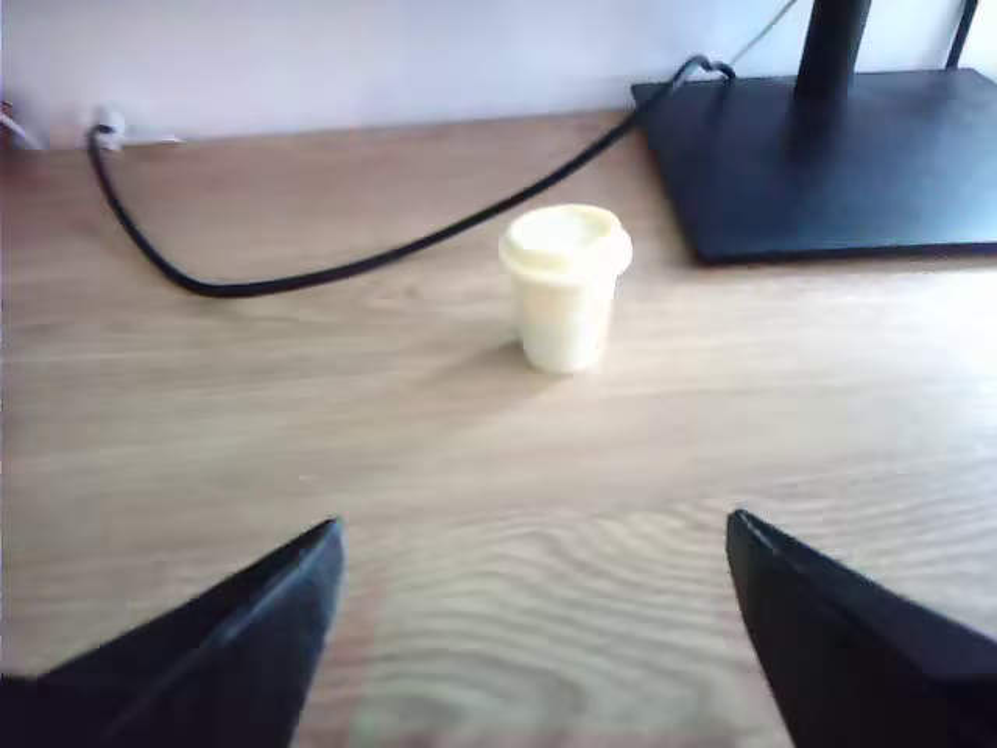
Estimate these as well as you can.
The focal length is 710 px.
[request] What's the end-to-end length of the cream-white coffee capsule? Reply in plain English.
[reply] Somewhere around 50 millimeters.
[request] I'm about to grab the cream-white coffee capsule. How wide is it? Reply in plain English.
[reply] Close to 30 millimeters.
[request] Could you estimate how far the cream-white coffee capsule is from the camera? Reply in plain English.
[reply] Somewhere near 186 millimeters.
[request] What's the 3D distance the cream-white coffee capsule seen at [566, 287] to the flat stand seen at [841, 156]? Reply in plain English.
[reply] That's roughly 185 millimeters.
